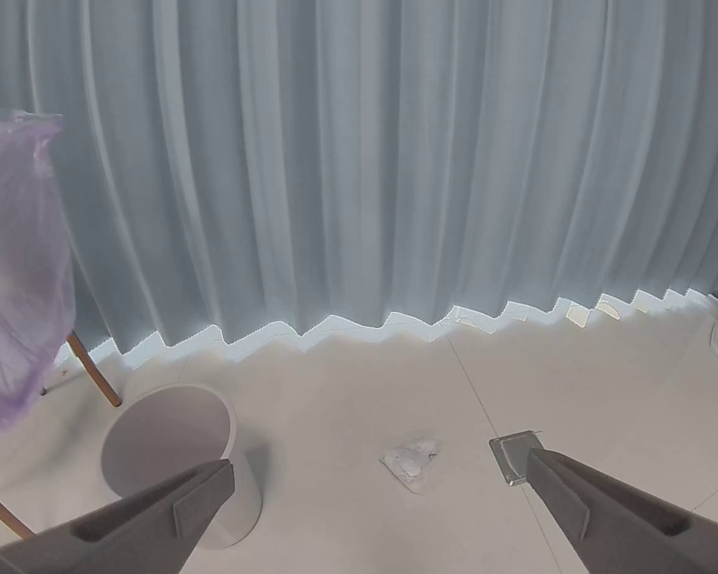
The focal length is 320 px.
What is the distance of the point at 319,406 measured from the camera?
0.706 metres

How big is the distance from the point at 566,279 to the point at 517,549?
0.758 metres

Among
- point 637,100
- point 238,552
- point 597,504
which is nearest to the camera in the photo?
point 597,504

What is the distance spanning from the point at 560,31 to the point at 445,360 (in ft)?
2.843

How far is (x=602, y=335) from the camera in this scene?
0.847 metres

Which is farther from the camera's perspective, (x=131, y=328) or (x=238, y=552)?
(x=131, y=328)

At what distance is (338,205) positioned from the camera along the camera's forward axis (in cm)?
77.9

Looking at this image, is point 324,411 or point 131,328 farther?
point 131,328

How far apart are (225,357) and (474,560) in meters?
0.770

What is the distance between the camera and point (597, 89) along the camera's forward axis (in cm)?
58.0

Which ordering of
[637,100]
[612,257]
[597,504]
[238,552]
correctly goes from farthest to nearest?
[612,257] → [637,100] → [238,552] → [597,504]

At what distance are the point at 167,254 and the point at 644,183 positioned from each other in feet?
4.379

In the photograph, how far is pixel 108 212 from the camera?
2.338 ft

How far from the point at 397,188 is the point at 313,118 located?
0.826 feet

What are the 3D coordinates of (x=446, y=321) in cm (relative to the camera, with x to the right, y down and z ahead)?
(27.2, 10.6, 96.5)

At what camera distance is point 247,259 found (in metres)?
0.821

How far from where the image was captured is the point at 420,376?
772 mm

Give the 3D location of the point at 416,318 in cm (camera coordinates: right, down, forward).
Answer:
(17.4, 9.4, 95.5)

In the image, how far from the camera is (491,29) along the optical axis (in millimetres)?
568

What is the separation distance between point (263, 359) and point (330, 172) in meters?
0.516

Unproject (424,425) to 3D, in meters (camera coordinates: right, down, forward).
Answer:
(0.139, 0.298, 0.642)

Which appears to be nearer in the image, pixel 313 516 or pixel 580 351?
pixel 313 516

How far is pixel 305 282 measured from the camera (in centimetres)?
83.3
